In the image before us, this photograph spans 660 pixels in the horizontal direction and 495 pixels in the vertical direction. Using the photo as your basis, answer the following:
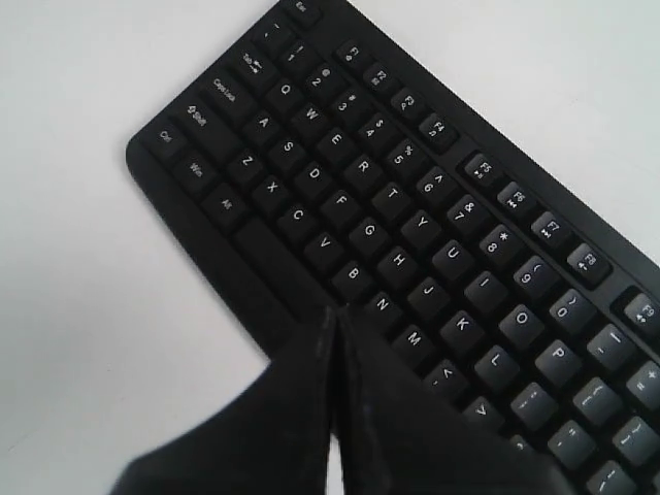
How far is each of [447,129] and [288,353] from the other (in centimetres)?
16.8

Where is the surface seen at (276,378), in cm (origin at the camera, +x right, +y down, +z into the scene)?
(-0.8, 2.5, 8.2)

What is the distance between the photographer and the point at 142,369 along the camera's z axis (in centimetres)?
24.6

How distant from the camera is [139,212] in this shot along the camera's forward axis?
0.265m

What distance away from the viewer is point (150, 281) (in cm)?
25.6

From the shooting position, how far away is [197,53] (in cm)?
28.1

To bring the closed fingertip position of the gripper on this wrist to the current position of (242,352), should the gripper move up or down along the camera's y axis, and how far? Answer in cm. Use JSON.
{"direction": "down", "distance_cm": 2.6}

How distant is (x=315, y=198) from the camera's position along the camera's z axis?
0.235 meters

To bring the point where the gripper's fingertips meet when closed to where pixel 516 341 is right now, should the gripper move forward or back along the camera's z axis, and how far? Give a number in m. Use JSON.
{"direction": "forward", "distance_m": 0.088}

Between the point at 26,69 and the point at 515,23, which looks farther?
the point at 26,69

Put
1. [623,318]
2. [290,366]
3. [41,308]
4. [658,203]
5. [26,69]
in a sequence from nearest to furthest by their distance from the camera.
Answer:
[290,366] → [623,318] → [658,203] → [41,308] → [26,69]

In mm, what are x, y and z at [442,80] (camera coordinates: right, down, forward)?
(58, -74, 261)

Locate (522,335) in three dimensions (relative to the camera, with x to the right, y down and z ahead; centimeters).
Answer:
(7.9, 4.5, 20.8)

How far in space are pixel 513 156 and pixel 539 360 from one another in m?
0.088

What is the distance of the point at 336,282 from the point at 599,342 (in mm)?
108

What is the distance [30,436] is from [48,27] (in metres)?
0.224

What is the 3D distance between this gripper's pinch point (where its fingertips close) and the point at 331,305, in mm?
103

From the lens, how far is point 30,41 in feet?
0.976

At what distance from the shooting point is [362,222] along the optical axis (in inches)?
9.03

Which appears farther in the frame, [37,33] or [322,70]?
[37,33]

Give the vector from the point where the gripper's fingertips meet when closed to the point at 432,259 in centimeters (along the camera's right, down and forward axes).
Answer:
(4.3, -1.9, 10.0)

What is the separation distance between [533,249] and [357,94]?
10.7cm

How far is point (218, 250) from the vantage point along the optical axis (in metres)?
0.242

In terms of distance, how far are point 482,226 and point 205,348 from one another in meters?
0.140

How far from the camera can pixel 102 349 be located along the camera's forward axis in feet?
0.824

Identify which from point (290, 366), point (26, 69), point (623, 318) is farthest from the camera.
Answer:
point (26, 69)
